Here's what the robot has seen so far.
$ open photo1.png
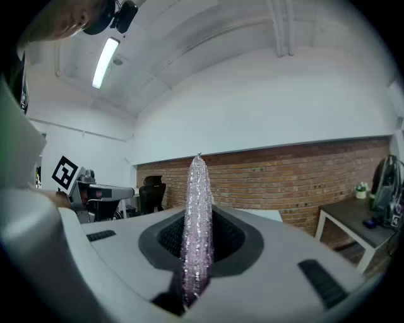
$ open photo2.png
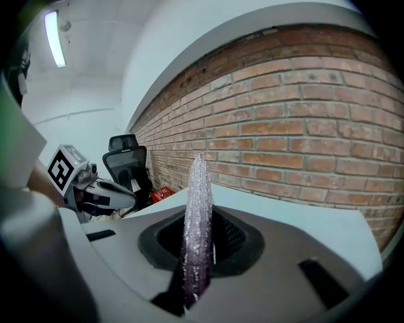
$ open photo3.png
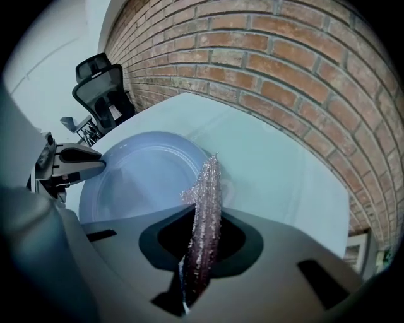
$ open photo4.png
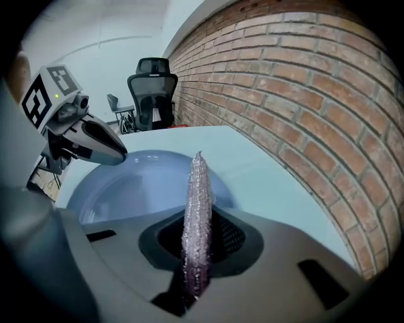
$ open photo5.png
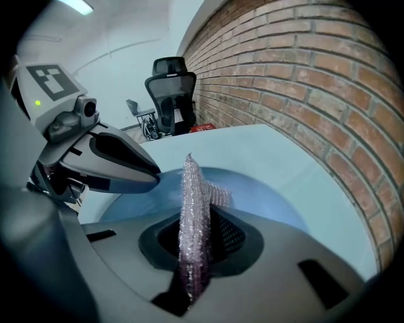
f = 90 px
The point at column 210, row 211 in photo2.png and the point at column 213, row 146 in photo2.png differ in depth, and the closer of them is the point at column 210, row 211 in photo2.png.
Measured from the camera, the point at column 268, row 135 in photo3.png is 0.23 metres away.
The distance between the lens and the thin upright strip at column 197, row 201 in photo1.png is 0.08 metres.
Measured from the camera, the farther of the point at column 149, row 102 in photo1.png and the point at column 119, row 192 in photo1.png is the point at column 149, row 102 in photo1.png.
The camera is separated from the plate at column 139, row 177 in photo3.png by 0.16 metres.
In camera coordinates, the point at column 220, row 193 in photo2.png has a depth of 0.42 metres.
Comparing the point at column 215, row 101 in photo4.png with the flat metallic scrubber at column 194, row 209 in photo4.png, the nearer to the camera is the flat metallic scrubber at column 194, row 209 in photo4.png.
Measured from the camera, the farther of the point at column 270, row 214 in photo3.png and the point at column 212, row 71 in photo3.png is the point at column 212, row 71 in photo3.png.
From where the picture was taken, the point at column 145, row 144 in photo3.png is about 0.18 metres away.
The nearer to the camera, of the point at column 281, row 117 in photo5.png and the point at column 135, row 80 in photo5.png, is the point at column 281, row 117 in photo5.png.
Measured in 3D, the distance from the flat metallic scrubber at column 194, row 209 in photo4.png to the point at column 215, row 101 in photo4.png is 0.56 metres.
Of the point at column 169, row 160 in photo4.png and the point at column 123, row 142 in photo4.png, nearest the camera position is the point at column 169, row 160 in photo4.png.
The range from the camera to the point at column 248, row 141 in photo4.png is 0.35 metres.
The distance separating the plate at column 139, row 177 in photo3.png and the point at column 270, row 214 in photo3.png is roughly 0.24 metres.
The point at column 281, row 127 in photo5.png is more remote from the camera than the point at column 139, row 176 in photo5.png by 0.19 metres.
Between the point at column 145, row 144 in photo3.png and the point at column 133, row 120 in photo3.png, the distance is 0.18 metres.
